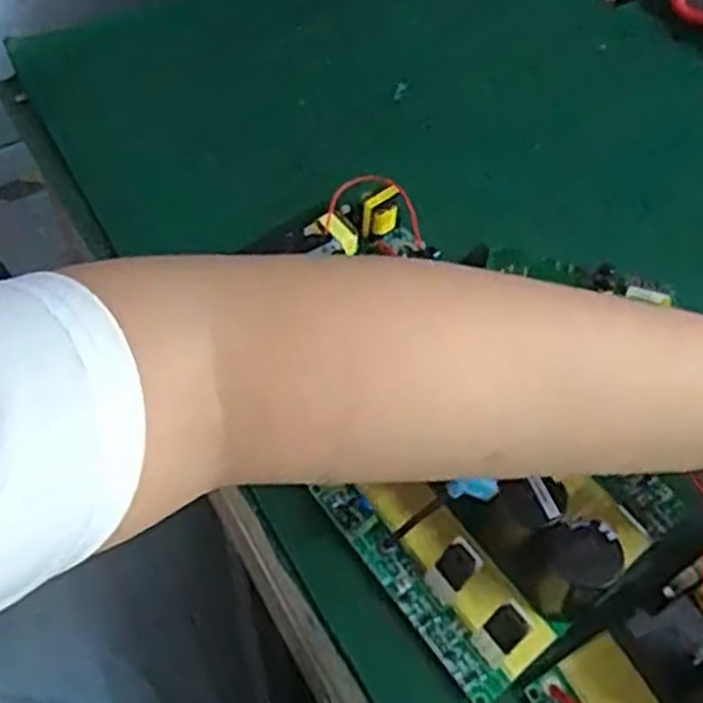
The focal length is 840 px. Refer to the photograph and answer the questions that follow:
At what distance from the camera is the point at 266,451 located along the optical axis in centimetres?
28.0

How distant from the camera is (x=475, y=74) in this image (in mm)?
579

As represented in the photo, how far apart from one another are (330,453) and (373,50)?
0.39m

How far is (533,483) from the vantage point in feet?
1.19

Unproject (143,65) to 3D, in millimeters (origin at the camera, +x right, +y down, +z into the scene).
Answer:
(-143, -196, 560)

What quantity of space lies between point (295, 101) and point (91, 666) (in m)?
0.38

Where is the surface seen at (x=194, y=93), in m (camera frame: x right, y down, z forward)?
(-0.109, -0.179, 0.570)

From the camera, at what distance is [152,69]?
22.15 inches

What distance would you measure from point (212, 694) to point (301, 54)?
425 mm

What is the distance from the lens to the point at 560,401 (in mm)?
278

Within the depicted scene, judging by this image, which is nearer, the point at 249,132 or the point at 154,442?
the point at 154,442

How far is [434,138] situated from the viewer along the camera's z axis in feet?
1.99

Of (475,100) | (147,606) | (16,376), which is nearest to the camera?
(16,376)

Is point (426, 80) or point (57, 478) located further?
point (426, 80)

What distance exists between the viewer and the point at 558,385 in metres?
0.28

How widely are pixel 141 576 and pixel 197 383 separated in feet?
1.00

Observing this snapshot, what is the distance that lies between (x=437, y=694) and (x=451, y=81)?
39.0cm

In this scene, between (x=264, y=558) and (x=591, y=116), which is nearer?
(x=264, y=558)

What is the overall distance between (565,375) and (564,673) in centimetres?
16.9

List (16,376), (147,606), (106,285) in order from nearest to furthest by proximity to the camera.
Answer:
(16,376), (106,285), (147,606)

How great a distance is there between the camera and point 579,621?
0.39 m

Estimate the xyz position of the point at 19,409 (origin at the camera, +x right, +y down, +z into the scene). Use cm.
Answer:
(-8.3, 1.4, 21.7)

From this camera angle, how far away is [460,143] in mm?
613
